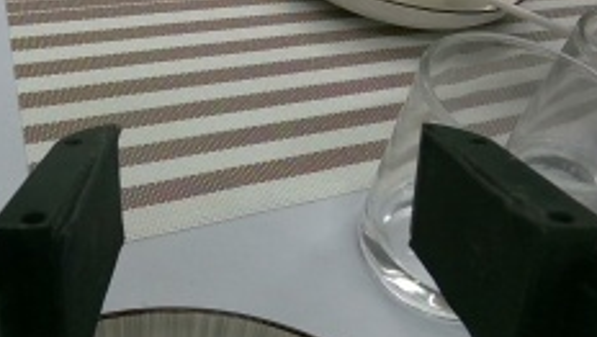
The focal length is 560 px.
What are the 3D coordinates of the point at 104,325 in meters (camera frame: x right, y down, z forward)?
(-0.052, 0.042, 0.146)

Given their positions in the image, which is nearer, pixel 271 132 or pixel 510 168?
pixel 510 168

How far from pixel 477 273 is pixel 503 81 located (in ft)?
0.479

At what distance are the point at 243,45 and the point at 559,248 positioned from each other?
0.847 feet

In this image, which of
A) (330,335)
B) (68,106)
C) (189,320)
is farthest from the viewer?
(68,106)

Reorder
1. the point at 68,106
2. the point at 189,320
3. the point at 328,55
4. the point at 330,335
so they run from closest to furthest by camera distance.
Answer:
the point at 189,320
the point at 330,335
the point at 68,106
the point at 328,55

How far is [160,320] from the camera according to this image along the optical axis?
0.151 meters

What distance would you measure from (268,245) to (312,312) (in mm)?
31

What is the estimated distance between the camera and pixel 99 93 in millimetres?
260

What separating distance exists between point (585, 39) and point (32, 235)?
0.216 metres

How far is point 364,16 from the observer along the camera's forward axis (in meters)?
0.339

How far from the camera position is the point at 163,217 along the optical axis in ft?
0.728

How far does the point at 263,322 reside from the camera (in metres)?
0.158

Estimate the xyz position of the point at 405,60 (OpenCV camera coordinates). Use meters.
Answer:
(0.062, -0.064, 0.337)

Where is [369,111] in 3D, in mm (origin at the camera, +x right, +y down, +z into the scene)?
(36, -30, 297)

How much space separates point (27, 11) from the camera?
0.289 m

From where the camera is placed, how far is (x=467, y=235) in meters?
0.091

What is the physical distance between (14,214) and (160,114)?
0.199 meters

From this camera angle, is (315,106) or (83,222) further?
(315,106)

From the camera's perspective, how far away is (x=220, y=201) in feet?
0.769

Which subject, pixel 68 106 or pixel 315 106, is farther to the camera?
pixel 315 106

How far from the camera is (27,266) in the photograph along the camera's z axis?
6.6cm

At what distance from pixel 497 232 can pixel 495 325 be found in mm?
13
